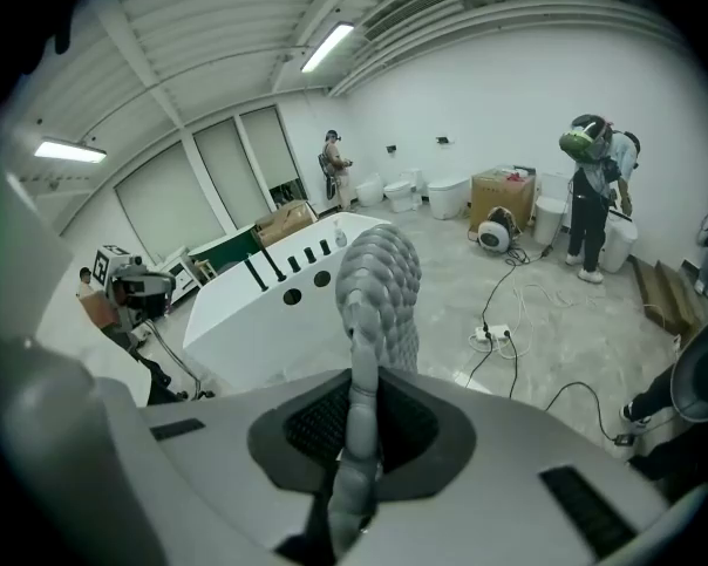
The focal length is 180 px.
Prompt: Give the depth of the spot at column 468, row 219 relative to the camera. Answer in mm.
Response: 2100 millimeters or so.

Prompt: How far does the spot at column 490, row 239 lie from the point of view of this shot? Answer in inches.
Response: I'd say 53.8 inches.

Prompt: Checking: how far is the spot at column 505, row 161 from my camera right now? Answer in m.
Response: Maybe 1.578 meters.

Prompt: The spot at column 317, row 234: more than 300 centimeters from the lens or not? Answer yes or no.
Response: No.

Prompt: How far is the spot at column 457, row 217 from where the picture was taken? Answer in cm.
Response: Depth: 222.9 centimeters.

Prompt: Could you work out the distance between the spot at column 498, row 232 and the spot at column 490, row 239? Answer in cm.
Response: roughly 12.5 centimeters

